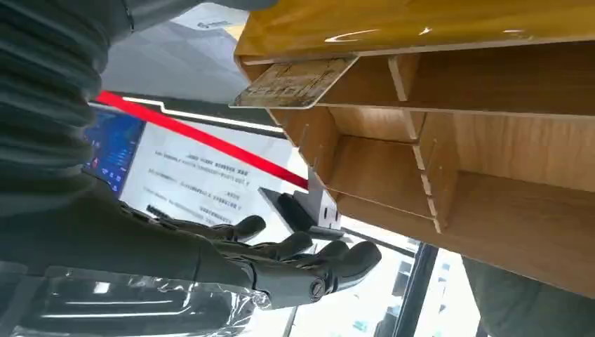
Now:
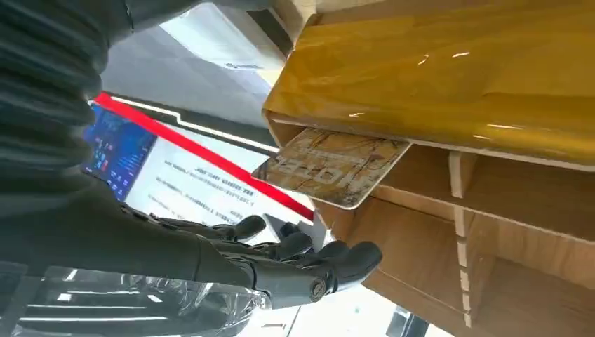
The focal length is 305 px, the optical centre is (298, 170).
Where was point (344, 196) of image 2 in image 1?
[303, 101]
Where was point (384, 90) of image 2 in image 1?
[332, 17]
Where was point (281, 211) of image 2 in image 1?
[276, 183]
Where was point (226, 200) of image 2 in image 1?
[222, 183]
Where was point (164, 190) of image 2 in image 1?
[159, 181]
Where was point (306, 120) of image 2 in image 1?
[271, 56]
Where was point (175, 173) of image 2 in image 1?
[167, 162]
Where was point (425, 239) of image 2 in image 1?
[397, 163]
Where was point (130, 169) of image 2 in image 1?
[122, 164]
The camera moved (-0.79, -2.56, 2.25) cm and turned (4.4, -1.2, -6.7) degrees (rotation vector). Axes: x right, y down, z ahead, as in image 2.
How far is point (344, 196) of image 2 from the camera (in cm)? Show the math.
In image 1: (303, 101)
Lens distortion: small
Without the rotation = (303, 101) rotated by (-4.4, 1.2, 6.7) degrees = (316, 127)
Parallax in y = 127 − 196 = -69 px
Pixels from centre = 127 − 170 = -43 px
Depth = (focal length × move down − pixels from centre × move ahead) / parallax = (305 × (-2.56) − (-43) × 2.25) / (-69) = (-780.8 − (-96.75)) / (-69) = -684.05 / (-69) = 9.9 cm
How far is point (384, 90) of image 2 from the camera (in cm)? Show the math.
In image 1: (332, 17)
Lens distortion: small
Without the rotation = (332, 17) rotated by (-4.4, 1.2, 6.7) degrees = (353, 50)
Parallax in y = 50 − 90 = -40 px
Pixels from centre = 50 − 170 = -120 px
Depth = (focal length × move down − pixels from centre × move ahead) / parallax = (305 × (-2.56) − (-120) × 2.25) / (-40) = (-780.8 − (-270)) / (-40) = -510.8 / (-40) = 12.8 cm
